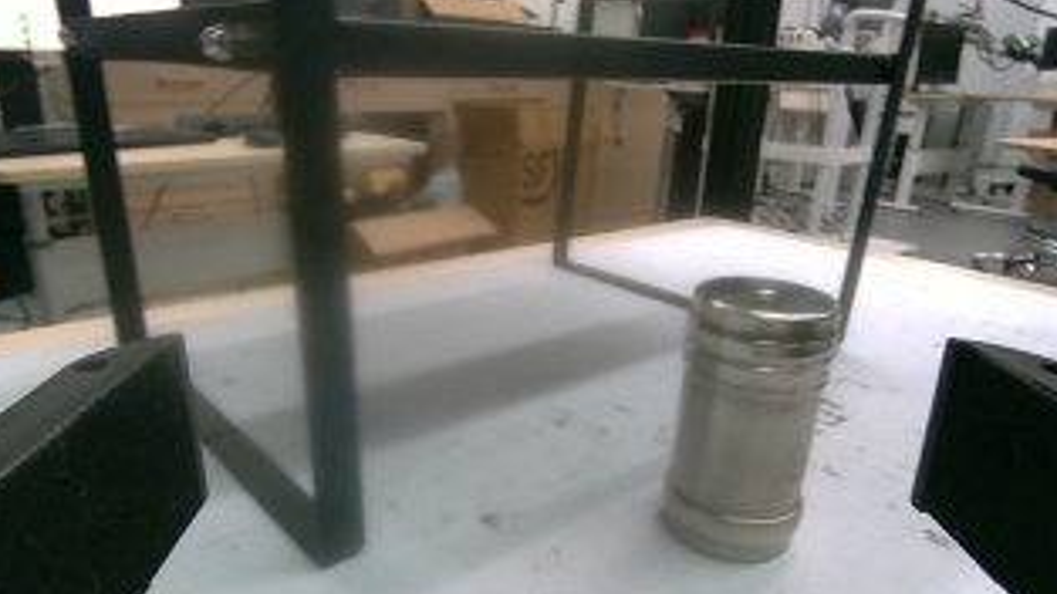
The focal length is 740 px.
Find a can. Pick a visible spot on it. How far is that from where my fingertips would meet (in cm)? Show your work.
Where the fingertips would meet: pixel (546, 383), depth ~ 11.4 cm
Can: pixel (748, 420), depth ~ 20.6 cm
Forward = object depth - fingertip depth = 20.6 - 11.4 = 9.2 cm
Right of the fingertips ~ 6.5 cm
Down from the fingertips ~ 1.6 cm
Straight-line distance = sqrt(forward**2 + right**2 + down**2) = sqrt(9.2**2 + 6.5**2 + 1.6**2) = 11.4 cm
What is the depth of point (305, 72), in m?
0.166
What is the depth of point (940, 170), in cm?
454.7
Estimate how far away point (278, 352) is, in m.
0.367
